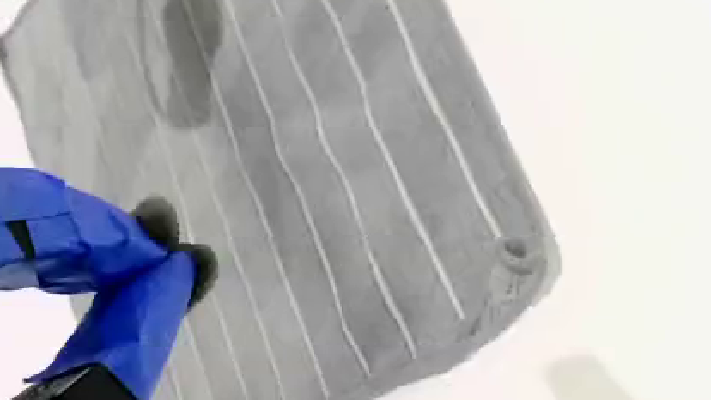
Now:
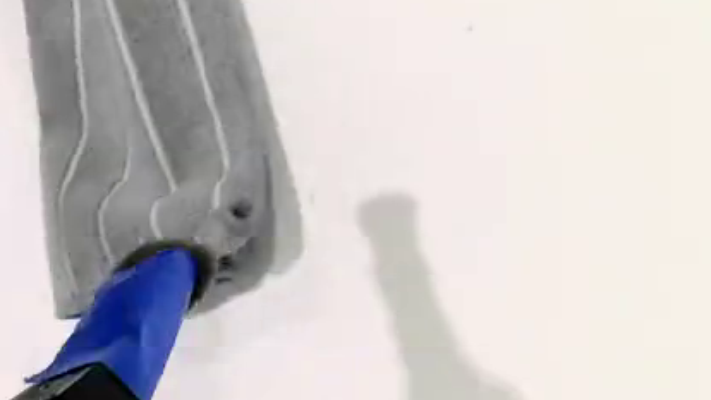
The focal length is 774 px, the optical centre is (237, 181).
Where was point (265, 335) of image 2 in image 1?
[541, 368]
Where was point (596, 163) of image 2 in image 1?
out of view
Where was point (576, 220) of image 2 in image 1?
out of view
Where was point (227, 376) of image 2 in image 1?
out of view
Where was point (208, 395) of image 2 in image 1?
out of view
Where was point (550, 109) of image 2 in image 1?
out of view
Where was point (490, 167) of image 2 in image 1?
out of view
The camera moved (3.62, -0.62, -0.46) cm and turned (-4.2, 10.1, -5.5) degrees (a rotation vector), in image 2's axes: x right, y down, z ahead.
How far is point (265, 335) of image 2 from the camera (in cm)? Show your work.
Same point in image 1: (541, 368)
Lens distortion: small
With the camera's turn undone = (541, 368) rotated by (4.2, -10.1, 5.5) degrees = (374, 321)
Shift in x = 374 − 265 = 109 px
Pixels from centre = 374 − 237 = 137 px
Depth = (focal length × move right − pixels from centre × move ahead) ÷ shift = (774 × 3.62 − 137 × (-0.46)) ÷ 109 = (2801.88 − (-63.02)) ÷ 109 = 2864.9 ÷ 109 = 26.3 cm
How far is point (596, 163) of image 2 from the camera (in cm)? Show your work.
Same point in image 1: out of view, so can't triangulate
Depth ≈ 20.4 cm
